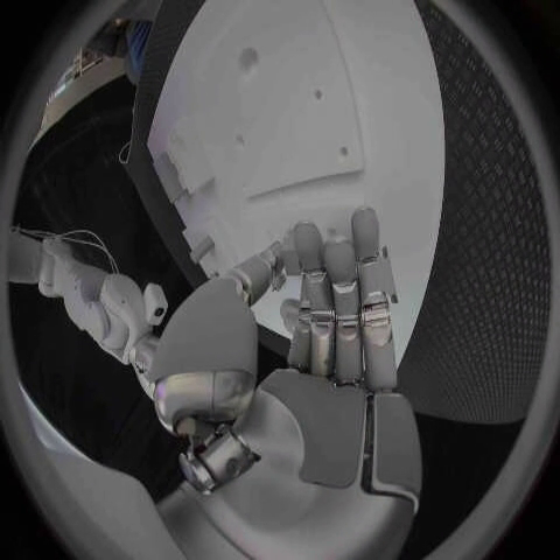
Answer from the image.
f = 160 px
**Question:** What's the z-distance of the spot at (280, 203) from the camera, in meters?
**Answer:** 0.135 m

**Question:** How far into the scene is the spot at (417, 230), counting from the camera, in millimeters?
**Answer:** 83 mm

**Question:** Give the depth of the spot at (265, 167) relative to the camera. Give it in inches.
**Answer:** 4.5 in

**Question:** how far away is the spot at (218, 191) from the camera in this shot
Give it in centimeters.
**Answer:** 16.9 cm

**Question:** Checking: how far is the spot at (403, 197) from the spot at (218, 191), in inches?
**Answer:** 7.1 in

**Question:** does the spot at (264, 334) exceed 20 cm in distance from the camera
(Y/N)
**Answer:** Y

